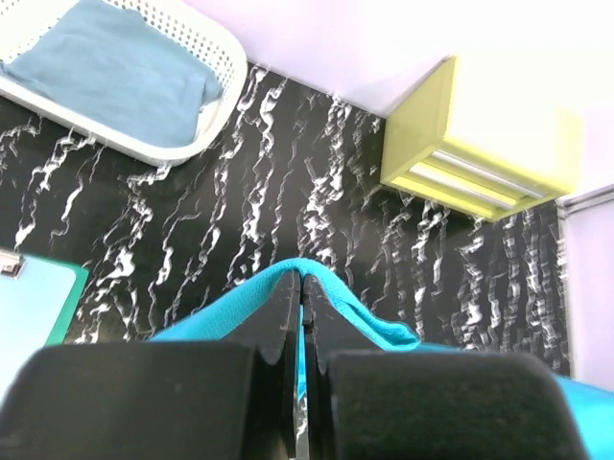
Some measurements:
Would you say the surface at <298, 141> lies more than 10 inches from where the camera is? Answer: Yes.
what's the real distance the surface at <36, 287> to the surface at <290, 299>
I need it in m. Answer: 0.488
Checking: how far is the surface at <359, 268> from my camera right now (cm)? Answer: 64.1
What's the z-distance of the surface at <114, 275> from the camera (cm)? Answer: 49.9
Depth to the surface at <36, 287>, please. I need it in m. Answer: 0.461
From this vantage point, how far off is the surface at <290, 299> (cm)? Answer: 10.8
